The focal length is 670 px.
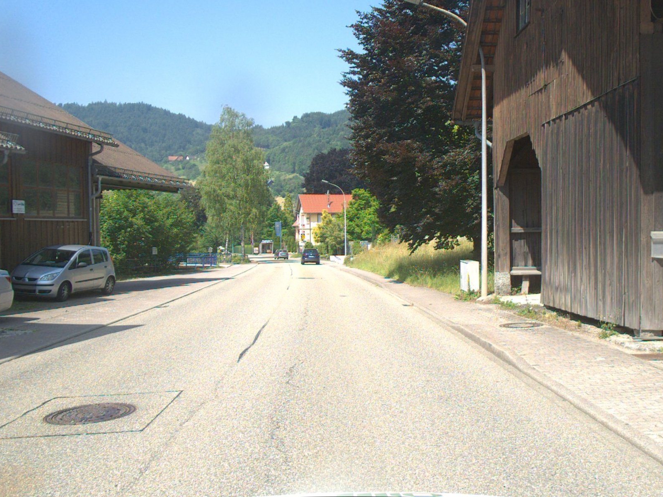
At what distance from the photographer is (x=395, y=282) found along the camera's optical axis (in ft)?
89.7

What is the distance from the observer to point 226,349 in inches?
388

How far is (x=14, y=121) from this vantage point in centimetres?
2038

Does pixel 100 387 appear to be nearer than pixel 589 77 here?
Yes

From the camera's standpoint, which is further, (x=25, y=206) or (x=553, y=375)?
(x=25, y=206)

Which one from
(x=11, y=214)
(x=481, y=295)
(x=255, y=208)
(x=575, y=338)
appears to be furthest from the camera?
(x=255, y=208)

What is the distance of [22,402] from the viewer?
697 cm

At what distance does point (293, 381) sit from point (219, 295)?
15039 mm

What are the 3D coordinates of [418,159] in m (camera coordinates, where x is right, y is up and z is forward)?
(3.06, 2.99, 23.44)

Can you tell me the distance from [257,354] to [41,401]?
3.12 metres

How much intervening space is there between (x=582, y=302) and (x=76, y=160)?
762 inches

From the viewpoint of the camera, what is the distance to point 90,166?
25447mm

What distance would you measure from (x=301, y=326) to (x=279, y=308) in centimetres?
364

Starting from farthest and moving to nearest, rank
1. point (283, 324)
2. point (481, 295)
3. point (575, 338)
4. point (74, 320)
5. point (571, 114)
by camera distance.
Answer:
point (481, 295), point (74, 320), point (283, 324), point (571, 114), point (575, 338)

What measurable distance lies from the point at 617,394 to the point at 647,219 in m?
3.40

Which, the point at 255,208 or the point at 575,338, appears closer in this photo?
the point at 575,338

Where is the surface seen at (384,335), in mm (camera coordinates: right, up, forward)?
(917, -1437, 11569)

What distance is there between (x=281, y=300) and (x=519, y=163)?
750 centimetres

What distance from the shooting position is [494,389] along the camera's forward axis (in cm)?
728

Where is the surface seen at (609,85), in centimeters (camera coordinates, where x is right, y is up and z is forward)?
(432, 242, 1024)

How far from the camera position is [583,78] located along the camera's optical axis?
1134 centimetres

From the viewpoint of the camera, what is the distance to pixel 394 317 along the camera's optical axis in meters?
14.8

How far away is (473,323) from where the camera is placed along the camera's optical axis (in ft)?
42.3
